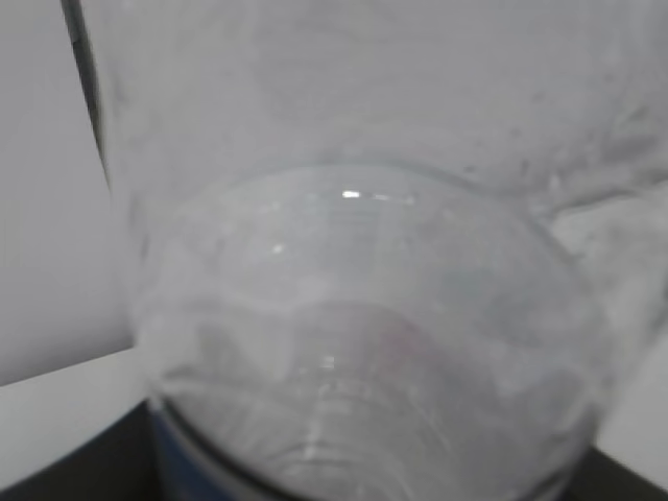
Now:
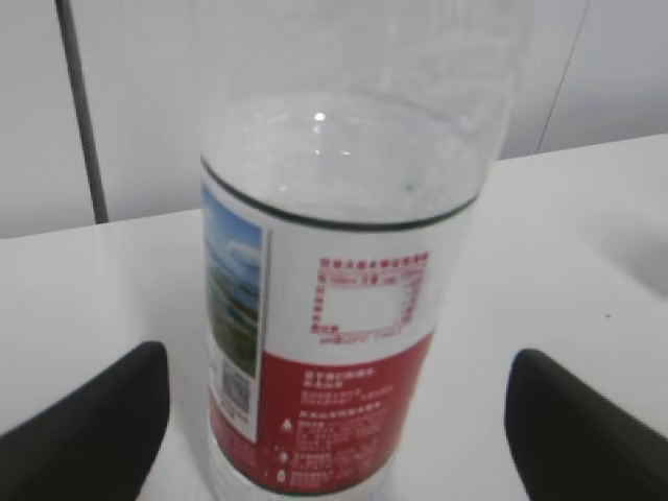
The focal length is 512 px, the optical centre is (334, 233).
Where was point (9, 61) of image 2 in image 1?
[65, 203]
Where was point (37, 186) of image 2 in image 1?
[96, 310]
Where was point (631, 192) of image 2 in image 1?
out of view
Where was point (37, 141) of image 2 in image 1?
[95, 271]
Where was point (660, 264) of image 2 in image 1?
out of view
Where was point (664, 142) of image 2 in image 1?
out of view
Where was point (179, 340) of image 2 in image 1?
out of view
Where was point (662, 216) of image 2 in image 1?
out of view
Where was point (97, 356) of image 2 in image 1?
out of view
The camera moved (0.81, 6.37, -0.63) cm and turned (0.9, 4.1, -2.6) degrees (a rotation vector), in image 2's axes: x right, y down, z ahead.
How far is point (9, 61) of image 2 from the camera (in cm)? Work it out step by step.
Match in image 1: (65, 203)
Lens distortion: small
Corrected for the turn = (65, 203) rotated by (-0.9, -4.1, 2.6) degrees = (18, 196)
Parallax in y = 196 - 61 = 135 px
Pixels from centre = 196 - 233 = -37 px
Depth = (focal length * move down - pixels from centre * move ahead) / parallax = (512 * 6.37 - (-37) * (-0.63)) / 135 = (3261.44 - 23.31) / 135 = 3238.13 / 135 = 24.0 cm
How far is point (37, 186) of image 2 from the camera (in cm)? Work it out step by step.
Match in image 1: (96, 310)
Lens distortion: small
Corrected for the turn = (96, 310) rotated by (-0.9, -4.1, 2.6) degrees = (46, 309)
Parallax in y = 309 - 186 = 123 px
Pixels from centre = 309 - 233 = 76 px
Depth = (focal length * move down - pixels from centre * move ahead) / parallax = (512 * 6.37 - 76 * (-0.63)) / 123 = (3261.44 - (-47.88)) / 123 = 3309.32 / 123 = 26.9 cm
